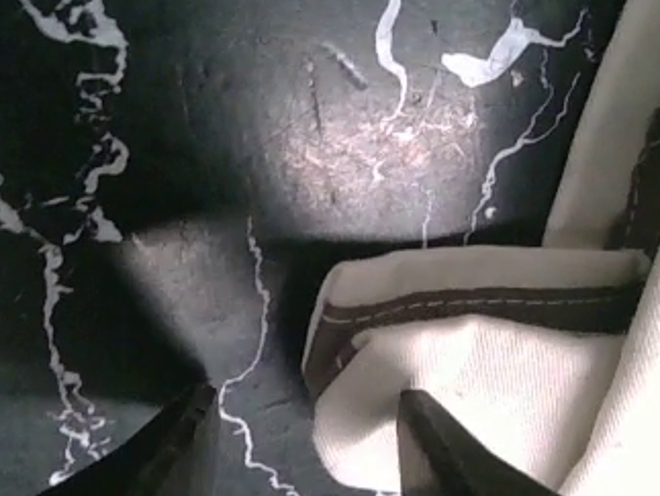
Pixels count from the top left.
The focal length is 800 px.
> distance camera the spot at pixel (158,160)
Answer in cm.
11.9 cm
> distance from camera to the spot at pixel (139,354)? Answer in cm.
13.8 cm
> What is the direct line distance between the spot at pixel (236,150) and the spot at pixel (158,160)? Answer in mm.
12 mm
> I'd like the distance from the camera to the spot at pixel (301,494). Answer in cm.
17.9 cm
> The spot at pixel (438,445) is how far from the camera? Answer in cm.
10.9 cm
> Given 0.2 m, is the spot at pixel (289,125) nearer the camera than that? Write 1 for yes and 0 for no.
1
